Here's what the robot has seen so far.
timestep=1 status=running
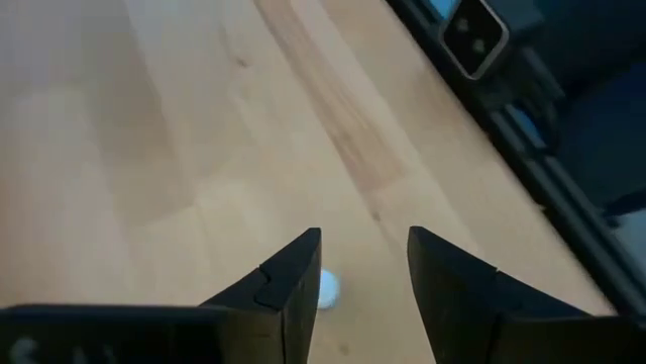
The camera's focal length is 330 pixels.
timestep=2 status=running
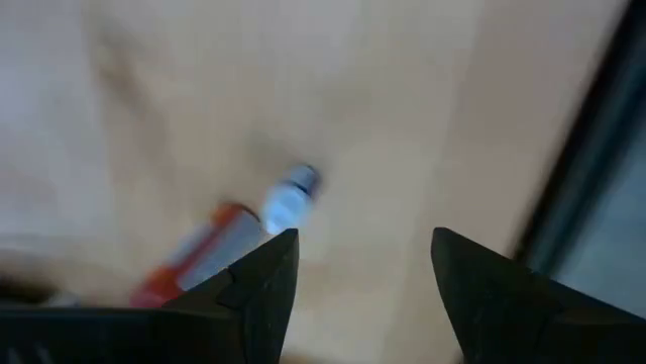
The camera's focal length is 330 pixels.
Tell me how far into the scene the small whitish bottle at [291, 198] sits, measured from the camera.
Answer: approx. 15.2 cm
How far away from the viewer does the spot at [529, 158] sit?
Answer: approx. 16.5 cm
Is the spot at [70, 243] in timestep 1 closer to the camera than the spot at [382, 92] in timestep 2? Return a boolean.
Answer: false
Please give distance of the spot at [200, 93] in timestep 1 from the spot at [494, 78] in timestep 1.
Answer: approx. 21.4 cm
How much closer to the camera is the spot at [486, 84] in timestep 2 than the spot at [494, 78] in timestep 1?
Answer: 6.3 cm
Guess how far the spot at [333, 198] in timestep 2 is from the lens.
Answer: approx. 18.6 cm
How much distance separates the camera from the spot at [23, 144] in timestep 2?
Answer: approx. 19.9 cm
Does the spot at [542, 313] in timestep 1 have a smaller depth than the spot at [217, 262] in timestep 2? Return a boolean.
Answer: true
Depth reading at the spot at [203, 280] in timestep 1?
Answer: approx. 20.0 cm
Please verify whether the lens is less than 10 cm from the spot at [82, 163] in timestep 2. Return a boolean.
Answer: false
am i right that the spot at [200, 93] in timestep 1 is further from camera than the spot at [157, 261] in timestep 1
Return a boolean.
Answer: true
